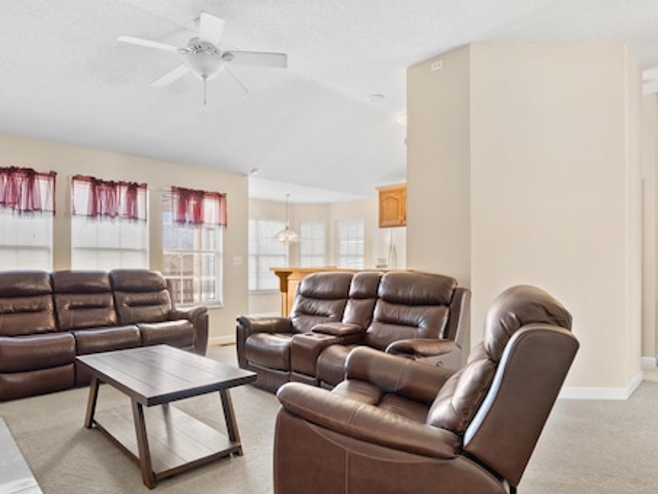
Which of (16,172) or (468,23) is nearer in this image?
(468,23)

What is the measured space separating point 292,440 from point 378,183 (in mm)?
6880

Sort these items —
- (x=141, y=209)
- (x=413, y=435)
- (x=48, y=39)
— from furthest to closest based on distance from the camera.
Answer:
(x=141, y=209) > (x=48, y=39) > (x=413, y=435)

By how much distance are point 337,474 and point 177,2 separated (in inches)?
127

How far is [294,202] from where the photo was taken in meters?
10.0

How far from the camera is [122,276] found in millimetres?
4826

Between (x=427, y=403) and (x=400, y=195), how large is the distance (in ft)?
16.3

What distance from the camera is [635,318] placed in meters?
4.22

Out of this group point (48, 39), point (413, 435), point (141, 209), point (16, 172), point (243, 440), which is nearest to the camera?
point (413, 435)

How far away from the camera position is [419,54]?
4.08 meters

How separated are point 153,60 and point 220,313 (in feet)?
11.7

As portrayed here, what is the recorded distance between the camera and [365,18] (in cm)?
341

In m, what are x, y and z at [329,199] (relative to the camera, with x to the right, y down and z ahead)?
(-0.04, -1.03, 9.76)

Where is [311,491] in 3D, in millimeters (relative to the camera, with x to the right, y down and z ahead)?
(-70, 919, 1609)

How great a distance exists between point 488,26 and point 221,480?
12.3ft

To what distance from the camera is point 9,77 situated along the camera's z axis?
12.4ft

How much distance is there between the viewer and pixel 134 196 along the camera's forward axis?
212 inches

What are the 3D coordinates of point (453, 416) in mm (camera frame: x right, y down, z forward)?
(426, 588, 1543)

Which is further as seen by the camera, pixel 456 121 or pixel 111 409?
pixel 456 121

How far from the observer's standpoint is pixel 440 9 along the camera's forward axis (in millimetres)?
3342

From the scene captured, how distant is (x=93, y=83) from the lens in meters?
4.12

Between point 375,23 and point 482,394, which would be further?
point 375,23

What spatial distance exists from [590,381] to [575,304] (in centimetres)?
67
